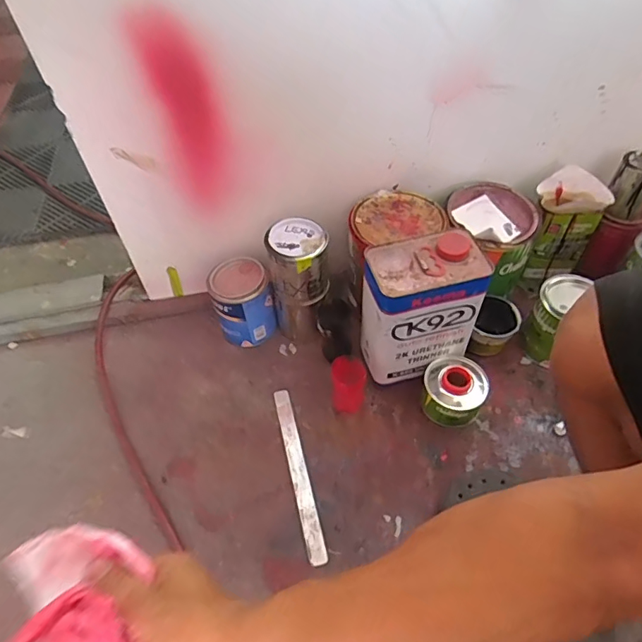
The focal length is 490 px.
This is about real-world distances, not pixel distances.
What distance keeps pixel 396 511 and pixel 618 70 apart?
2.691ft

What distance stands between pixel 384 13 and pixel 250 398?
2.034 ft

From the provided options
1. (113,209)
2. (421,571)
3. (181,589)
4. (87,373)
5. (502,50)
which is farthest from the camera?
(87,373)

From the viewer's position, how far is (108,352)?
91.8cm

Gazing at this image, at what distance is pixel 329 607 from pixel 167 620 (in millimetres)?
109

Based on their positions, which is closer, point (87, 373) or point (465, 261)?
point (465, 261)

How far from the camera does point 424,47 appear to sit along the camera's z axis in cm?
70.1

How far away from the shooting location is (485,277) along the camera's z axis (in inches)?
26.69

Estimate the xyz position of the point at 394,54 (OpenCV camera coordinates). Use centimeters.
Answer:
(10.5, -38.5, 70.2)

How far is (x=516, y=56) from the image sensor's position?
0.726 meters

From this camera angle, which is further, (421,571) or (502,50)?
(502,50)

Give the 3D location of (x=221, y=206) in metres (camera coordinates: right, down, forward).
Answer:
(-0.173, -0.200, 0.849)

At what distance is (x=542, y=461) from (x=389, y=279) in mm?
389

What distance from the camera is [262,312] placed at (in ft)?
2.848

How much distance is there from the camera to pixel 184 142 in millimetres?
752

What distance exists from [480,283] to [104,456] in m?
0.653

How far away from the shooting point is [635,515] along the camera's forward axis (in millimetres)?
253

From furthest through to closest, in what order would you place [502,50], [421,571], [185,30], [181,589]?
[502,50] → [185,30] → [181,589] → [421,571]

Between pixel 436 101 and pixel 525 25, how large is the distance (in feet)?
0.504

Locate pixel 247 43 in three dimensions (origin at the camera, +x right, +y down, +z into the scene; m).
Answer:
(-0.101, -0.386, 0.675)

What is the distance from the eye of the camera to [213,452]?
31.08 inches

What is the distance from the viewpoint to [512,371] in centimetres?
86.1
